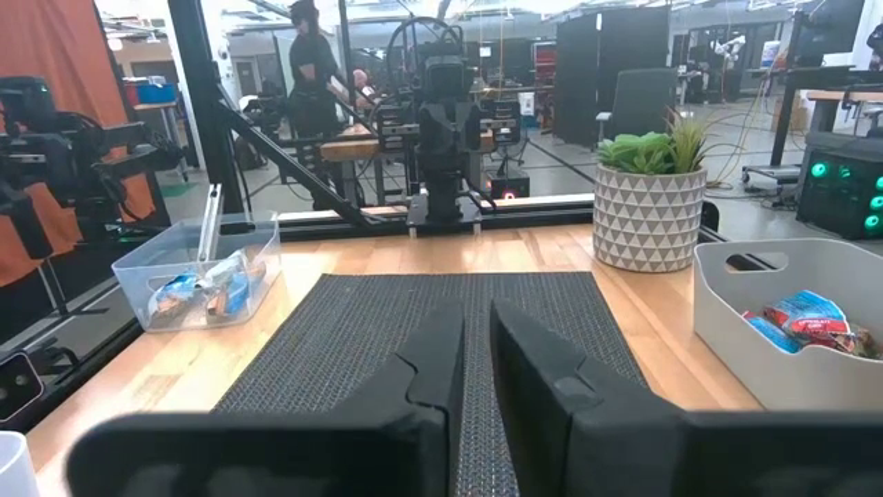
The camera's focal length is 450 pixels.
Operator: pointing at the pale grey opaque bin at pixel (817, 378): required horizontal and vertical move
Measure in centimetres. Leave out the unit. Use signs: + is right and down.
Robot: 22.6, 11.9
Operator: if the hand moves 20 centimetres straight ahead, does it still fall short of the pale grey opaque bin at pixel (817, 378)
Robot: no
